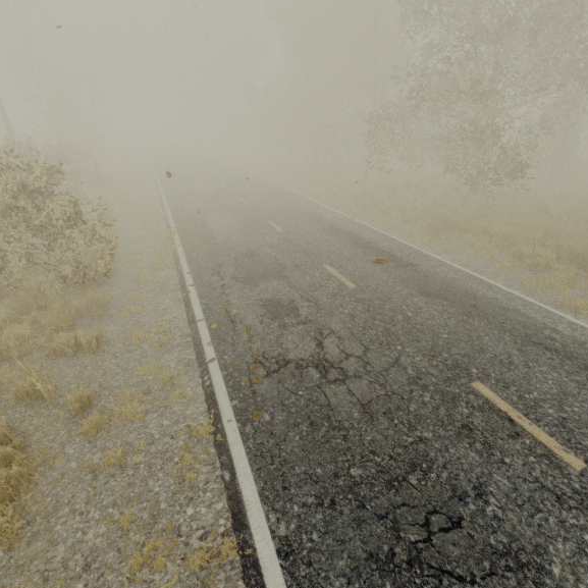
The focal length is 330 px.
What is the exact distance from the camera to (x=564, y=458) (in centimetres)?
397

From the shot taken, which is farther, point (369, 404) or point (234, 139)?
point (234, 139)

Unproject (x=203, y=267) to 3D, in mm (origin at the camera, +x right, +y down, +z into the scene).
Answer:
(-2580, -764, 9252)

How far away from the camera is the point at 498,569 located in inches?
120

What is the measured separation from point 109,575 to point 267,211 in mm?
13063

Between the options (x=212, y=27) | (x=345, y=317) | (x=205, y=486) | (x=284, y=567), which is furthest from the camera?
(x=212, y=27)

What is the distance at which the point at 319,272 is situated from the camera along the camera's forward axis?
8.70m

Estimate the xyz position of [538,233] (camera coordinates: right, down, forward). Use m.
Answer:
(8.68, -2.15, 11.56)

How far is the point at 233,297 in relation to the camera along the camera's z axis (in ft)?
25.1

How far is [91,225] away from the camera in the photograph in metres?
8.08

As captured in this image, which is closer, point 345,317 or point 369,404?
point 369,404

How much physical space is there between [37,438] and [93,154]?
111 feet

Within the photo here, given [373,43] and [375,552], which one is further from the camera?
[373,43]

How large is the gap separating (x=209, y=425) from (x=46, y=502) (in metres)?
1.92

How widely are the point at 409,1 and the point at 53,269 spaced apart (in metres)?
16.3

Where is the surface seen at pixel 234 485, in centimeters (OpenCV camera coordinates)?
(-68, 222, 384)

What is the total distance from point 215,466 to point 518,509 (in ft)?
11.1

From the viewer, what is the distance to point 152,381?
18.1 feet

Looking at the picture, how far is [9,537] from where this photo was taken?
11.2ft

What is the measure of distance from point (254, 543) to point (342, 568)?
0.88m

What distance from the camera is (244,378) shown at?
527cm

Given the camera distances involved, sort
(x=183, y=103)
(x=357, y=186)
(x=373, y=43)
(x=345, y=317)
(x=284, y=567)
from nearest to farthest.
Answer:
(x=284, y=567)
(x=345, y=317)
(x=357, y=186)
(x=373, y=43)
(x=183, y=103)
